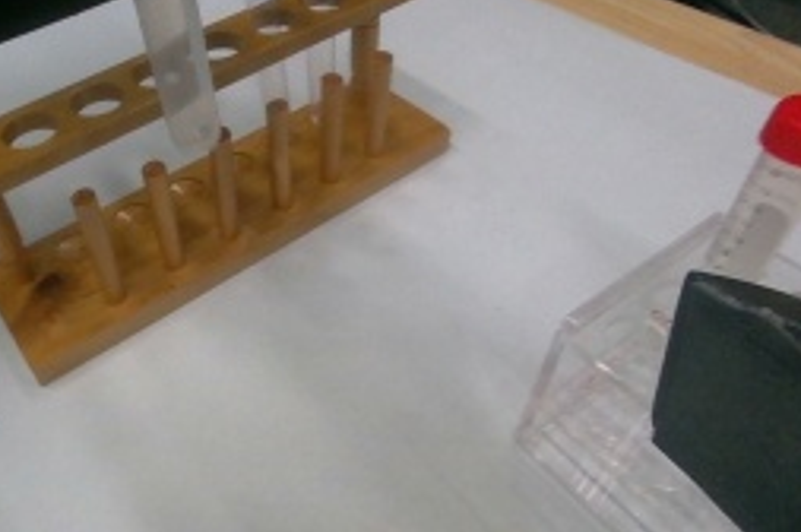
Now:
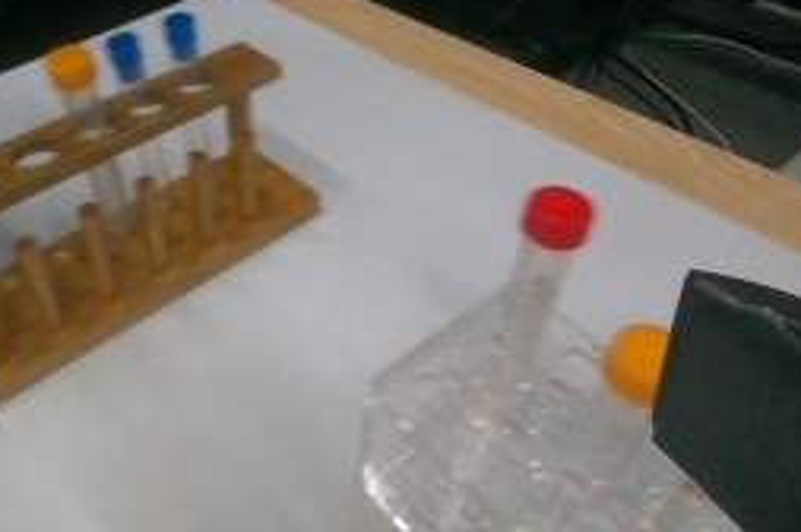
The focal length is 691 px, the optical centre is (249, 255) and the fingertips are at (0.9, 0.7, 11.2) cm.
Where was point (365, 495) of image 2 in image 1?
[529, 449]
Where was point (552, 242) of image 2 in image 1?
out of view
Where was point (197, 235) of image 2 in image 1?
[322, 170]
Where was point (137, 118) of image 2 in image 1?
[265, 38]
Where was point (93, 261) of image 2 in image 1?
[217, 193]
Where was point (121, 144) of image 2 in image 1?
[247, 66]
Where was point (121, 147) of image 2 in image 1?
[247, 69]
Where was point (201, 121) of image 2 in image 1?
[326, 45]
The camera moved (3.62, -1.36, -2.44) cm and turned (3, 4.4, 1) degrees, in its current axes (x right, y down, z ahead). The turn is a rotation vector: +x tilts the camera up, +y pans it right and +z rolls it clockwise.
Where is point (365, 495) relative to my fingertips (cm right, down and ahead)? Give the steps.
In image 1: (529, 449)
Lens distortion: small
With the camera's turn undone = (529, 449) rotated by (-3, -4.4, -1) degrees = (476, 478)
Shift in x = 476 - 365 = 111 px
Pixels from centre = 476 - 249 = 227 px
Depth = (focal length × move right - pixels from centre × move ahead) / shift = (691 × 3.62 - 227 × (-2.44)) / 111 = (2501.42 - (-553.88)) / 111 = 3055.3 / 111 = 27.5 cm
Right of the camera = (x - centre x) × depth / focal length = (365 - 249) × 27.5 / 691 = 4.6 cm
Down from the camera = (y - centre y) × depth / focal length = (495 - 255) × 27.5 / 691 = 9.6 cm
Offset = (right, down, depth) - fingertips = (4.6, 9.6, 27.5) - (0.9, 0.7, 11.2) = (3.7, 8.9, 16.3) cm
Between the fingers? no
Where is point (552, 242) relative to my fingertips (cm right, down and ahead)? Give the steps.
In image 1: out of view, so can't triangulate
Estimated depth ≈ 21.2 cm
Right of the camera = (x - centre x) × depth / focal length = (552 - 249) × 21.2 / 691 = 9.3 cm
Down from the camera = (y - centre y) × depth / focal length = (242 - 255) × 21.2 / 691 = -0.4 cm
Offset = (right, down, depth) - fingertips = (9.3, -0.4, 21.2) - (0.9, 0.7, 11.2) = (8.4, -1.1, 10.0) cm
Between the fingers? no
